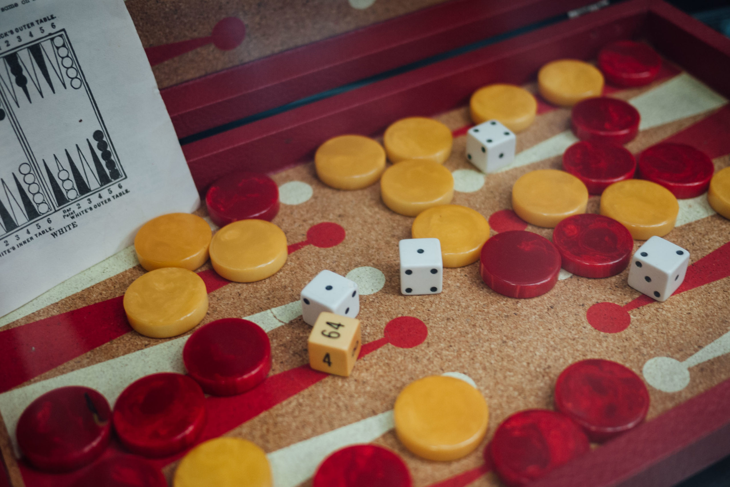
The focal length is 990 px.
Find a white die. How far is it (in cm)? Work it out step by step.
Position in the image: (658, 268)
Opposite edges: (641, 291), (674, 244)
Size in pixels = sqrt((674 - 641)^2 + (291 - 244)^2) = 57 px
Actual size: about 2.0 cm
Depth = focal length * actual size / size in pixels = 990 * 2.0 / 57 = 34.7 cm
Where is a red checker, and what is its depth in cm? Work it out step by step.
Position in the image: (601, 398)
Opposite edges: (555, 383), (648, 411)
Size in pixels = sqrt((648 - 555)^2 + (411 - 383)^2) = 97 px
Actual size: about 3.1 cm
Depth = focal length * actual size / size in pixels = 990 * 3.1 / 97 = 31.6 cm
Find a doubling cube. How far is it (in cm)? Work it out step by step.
Position in the image: (334, 344)
Opposite edges: (330, 373), (338, 315)
Size in pixels = sqrt((338 - 330)^2 + (373 - 315)^2) = 59 px
Actual size: about 1.9 cm
Depth = focal length * actual size / size in pixels = 990 * 1.9 / 59 = 31.9 cm
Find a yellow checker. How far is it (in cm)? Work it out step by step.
Position in the image: (440, 418)
Opposite edges: (393, 412), (488, 423)
Size in pixels = sqrt((488 - 393)^2 + (423 - 412)^2) = 96 px
Actual size: about 3.0 cm
Depth = focal length * actual size / size in pixels = 990 * 3.0 / 96 = 30.9 cm
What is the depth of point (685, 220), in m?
0.380
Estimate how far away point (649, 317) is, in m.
0.345
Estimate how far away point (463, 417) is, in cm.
31.1
